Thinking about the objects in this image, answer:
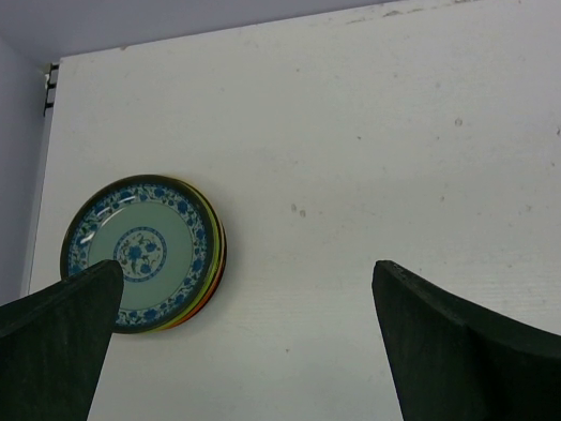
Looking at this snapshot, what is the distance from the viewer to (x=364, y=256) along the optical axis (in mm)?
395

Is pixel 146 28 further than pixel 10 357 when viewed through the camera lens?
Yes

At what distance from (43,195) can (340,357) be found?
37.8 cm

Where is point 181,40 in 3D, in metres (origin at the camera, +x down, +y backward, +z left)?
(-0.208, -0.510, 0.121)

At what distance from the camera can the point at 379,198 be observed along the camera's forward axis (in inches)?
16.13

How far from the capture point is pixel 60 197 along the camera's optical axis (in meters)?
0.47

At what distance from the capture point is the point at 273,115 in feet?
1.50

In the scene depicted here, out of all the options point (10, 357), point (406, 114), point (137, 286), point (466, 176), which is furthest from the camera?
point (406, 114)

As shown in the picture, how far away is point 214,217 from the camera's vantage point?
392 mm

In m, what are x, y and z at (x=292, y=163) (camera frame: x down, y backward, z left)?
(-0.048, -0.436, -0.012)

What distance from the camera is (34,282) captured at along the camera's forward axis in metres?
0.44

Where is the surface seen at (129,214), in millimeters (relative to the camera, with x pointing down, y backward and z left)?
(4, -403, 148)

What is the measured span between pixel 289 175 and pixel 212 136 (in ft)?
0.33

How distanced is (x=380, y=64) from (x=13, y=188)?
17.66 inches

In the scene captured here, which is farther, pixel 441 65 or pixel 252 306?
pixel 441 65

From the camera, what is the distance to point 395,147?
423 mm

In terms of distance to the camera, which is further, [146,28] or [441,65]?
[146,28]

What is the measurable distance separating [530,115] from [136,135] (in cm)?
41.2

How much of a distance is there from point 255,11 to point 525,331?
1.568 ft

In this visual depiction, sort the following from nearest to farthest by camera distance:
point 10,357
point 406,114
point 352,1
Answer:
point 10,357 < point 406,114 < point 352,1

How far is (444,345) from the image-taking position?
0.302 feet

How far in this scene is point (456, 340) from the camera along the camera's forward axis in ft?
0.28

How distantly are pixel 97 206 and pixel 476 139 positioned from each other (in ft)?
1.23
